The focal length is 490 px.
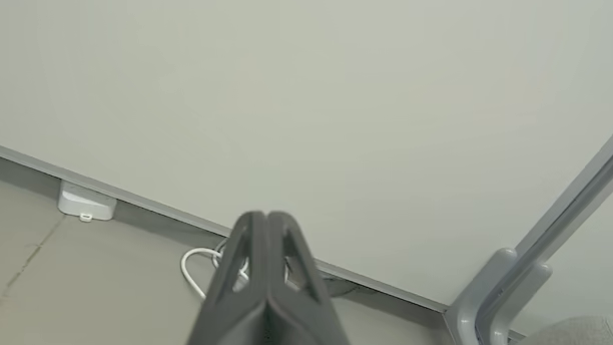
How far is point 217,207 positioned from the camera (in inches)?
32.82

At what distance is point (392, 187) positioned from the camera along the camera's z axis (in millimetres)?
821

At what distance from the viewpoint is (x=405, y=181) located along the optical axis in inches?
32.10

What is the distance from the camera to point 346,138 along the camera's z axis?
2.547 ft

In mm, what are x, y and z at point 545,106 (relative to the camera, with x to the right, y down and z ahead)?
(362, -99, 760)

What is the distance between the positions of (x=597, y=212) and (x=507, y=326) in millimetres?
278

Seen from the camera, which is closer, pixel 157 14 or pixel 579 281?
pixel 157 14

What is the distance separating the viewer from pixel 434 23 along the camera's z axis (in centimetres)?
69.6

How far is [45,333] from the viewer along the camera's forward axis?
0.618 m

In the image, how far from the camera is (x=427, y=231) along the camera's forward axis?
2.841ft

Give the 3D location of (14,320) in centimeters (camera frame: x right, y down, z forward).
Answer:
(-38.3, 19.4, 61.2)

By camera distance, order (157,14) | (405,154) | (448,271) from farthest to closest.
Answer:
1. (448,271)
2. (405,154)
3. (157,14)

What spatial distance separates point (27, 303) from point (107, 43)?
15.00 inches

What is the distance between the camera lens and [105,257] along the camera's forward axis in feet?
2.536

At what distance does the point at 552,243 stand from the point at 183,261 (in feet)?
2.142

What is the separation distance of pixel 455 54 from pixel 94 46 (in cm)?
51.8

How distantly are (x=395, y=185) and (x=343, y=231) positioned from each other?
12.4cm

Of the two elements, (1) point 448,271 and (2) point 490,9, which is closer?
(2) point 490,9

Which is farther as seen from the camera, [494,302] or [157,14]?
[494,302]

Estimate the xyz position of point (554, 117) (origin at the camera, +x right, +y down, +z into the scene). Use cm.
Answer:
(38.1, -8.3, 76.8)

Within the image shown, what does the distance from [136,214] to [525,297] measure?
0.748m

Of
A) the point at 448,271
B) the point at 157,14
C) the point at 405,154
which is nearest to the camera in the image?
the point at 157,14

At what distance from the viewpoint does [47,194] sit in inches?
32.72
